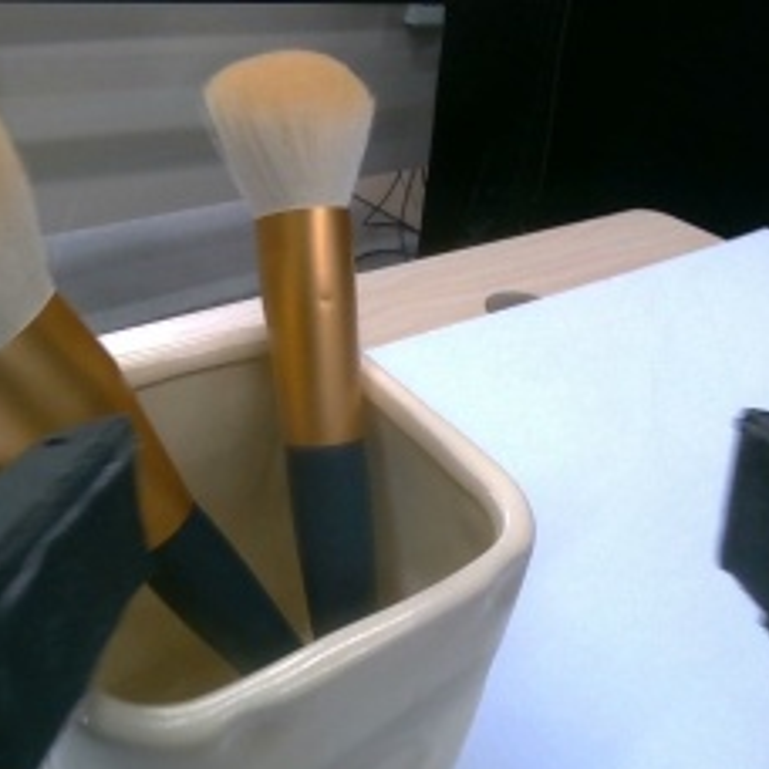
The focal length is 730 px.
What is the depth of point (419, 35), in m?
1.637
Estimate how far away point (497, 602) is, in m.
0.118
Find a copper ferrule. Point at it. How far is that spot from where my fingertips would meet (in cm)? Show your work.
Where the fingertips would meet: pixel (423, 453), depth ~ 11.4 cm
Copper ferrule: pixel (305, 237), depth ~ 13.8 cm
Ahead = object depth - fingertip depth = 13.8 - 11.4 = 2.4 cm
Right of the fingertips ~ -2.0 cm
Down from the fingertips ~ -3.9 cm
Distance = sqrt(ahead**2 + right**2 + down**2) = sqrt(2.4**2 + (-2.0)**2 + (-3.9)**2) = 5.0 cm
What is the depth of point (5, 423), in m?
0.111
